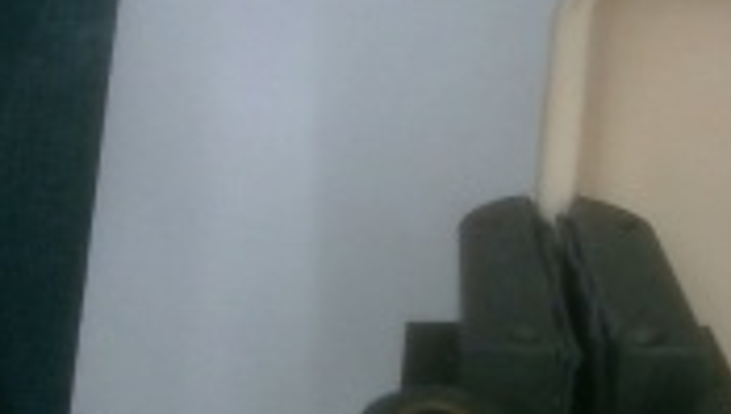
Prompt: How far from the camera would you say the surface at column 43, row 177 is (millimeters)?
Response: Approx. 265 mm

Prompt: Looking at this photo, is the surface at column 56, row 411 or the surface at column 123, row 223 farther from where the picture was taken?
Response: The surface at column 56, row 411

Prompt: What's the straight distance from the surface at column 657, row 332 over to the surface at column 361, row 119 (millimeters)?
Response: Approx. 130 mm

Prompt: For this image, is the camera closer to the surface at column 657, row 332 or not, when compared with the surface at column 361, row 119?
Response: Yes

Prompt: If I'm looking through this camera, how far away is the surface at column 236, row 18 (millimeters)?
Response: Approx. 217 mm

